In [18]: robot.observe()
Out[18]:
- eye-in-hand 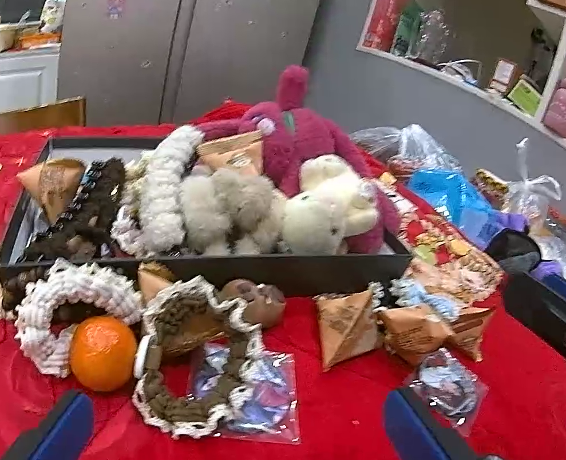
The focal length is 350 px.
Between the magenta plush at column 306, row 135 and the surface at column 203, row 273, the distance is 16.8 centimeters.
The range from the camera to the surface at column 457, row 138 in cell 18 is 81.9 centimeters.
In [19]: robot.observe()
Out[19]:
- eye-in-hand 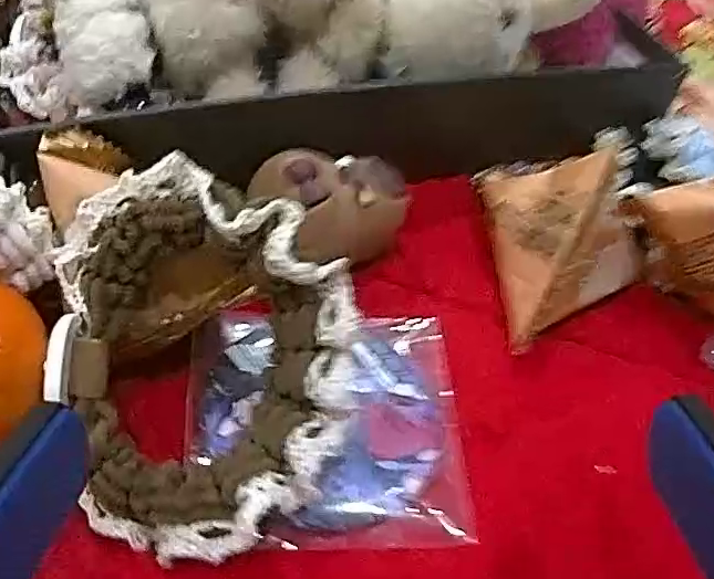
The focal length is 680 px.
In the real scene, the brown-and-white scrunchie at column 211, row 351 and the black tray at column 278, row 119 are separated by 6.1 centimeters, point to point.
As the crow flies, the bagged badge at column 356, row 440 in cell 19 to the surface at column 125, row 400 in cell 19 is 5.3 centimeters.
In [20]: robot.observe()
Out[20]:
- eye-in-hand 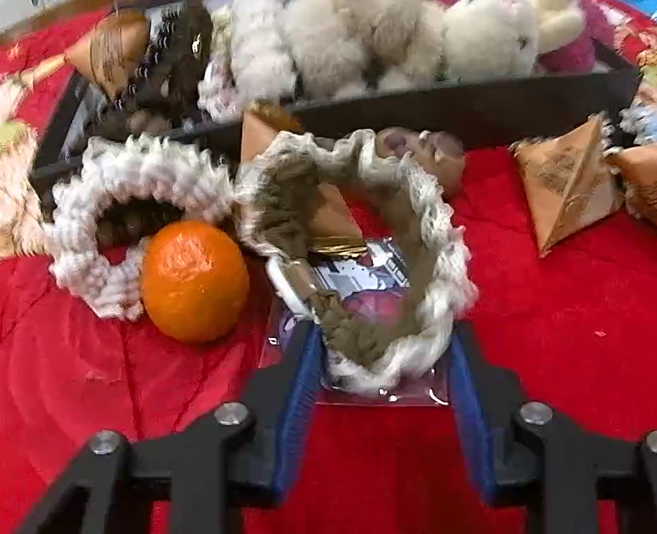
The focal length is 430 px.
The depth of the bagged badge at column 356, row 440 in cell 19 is 15.0 centimeters.
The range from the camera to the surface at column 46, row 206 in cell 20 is 14.8 centimeters.
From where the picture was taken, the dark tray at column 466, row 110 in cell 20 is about 17.1 centimeters away.
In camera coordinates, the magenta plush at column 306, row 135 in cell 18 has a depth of 31.3 centimeters.
